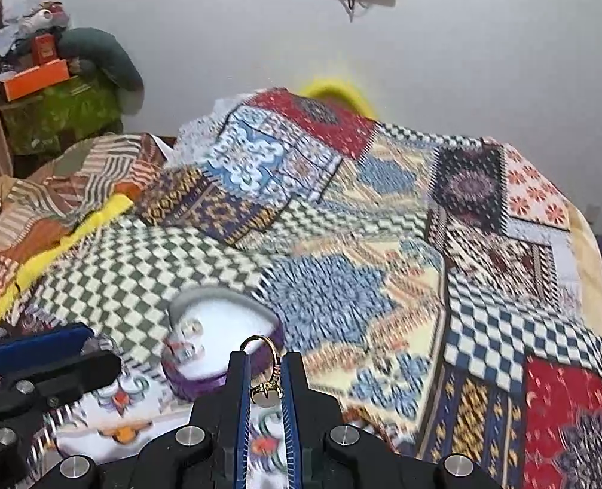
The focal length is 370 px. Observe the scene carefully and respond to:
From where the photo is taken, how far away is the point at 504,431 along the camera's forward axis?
224 mm

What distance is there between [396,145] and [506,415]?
24.28 inches

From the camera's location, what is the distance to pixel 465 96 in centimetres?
122.0

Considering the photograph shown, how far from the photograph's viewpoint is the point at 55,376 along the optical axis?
0.118 metres

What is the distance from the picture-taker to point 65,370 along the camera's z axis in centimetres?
12.2

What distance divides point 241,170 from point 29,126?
1.334 m

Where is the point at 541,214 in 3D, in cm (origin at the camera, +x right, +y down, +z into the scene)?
(42.8, -6.0, 55.5)

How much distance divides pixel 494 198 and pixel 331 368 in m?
0.505

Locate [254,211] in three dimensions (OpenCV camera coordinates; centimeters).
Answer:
(-6.5, -4.8, 52.5)

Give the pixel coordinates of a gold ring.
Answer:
[265,366]

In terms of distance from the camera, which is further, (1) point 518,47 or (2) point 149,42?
(2) point 149,42

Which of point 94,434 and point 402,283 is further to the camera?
point 402,283

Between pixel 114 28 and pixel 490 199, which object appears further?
pixel 114 28

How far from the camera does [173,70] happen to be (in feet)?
4.780

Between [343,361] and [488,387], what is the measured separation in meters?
0.123

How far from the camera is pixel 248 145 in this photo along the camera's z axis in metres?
0.597

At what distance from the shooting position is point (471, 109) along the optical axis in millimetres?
1245

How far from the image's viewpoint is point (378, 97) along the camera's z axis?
133.2cm
